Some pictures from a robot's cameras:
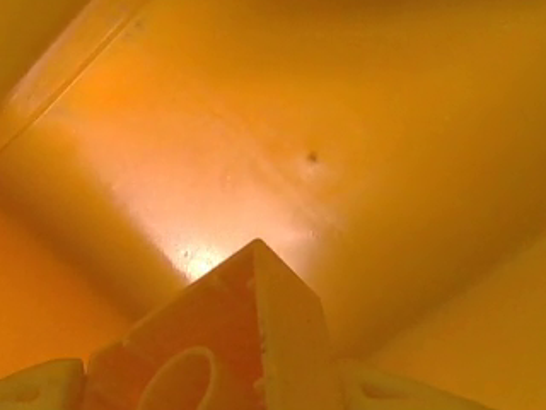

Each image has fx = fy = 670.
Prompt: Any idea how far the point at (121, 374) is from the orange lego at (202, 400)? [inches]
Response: 0.6 in.

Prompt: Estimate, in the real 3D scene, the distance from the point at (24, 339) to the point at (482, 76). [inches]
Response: 4.3 in.

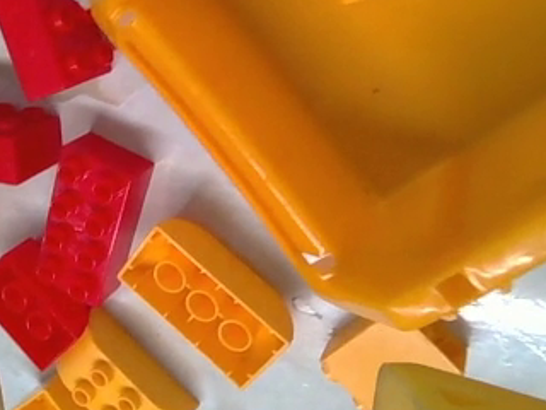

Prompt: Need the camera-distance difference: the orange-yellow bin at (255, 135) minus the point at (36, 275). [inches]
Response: -3.1 in.

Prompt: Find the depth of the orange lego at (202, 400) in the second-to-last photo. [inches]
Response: 2.9 in.

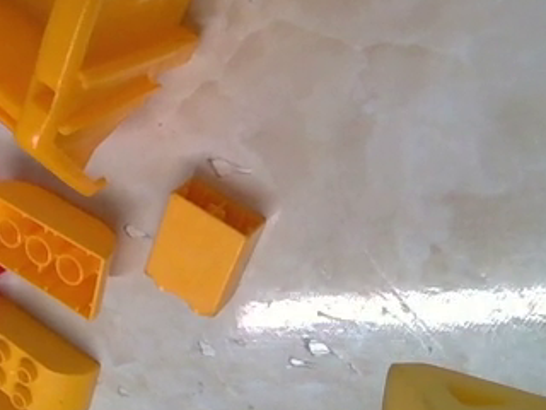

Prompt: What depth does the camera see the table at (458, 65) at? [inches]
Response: 7.6 in.

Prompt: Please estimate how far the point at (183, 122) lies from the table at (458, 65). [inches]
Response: 3.7 in.

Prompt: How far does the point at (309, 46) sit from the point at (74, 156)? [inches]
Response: 3.1 in.

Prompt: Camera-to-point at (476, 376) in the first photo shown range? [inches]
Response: 5.6 in.

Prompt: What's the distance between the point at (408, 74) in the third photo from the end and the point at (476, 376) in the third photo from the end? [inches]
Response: 2.4 in.

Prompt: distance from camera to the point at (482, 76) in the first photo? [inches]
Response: 5.5 in.

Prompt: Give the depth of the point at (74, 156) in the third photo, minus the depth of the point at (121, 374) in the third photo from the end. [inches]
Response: 4.2 in.

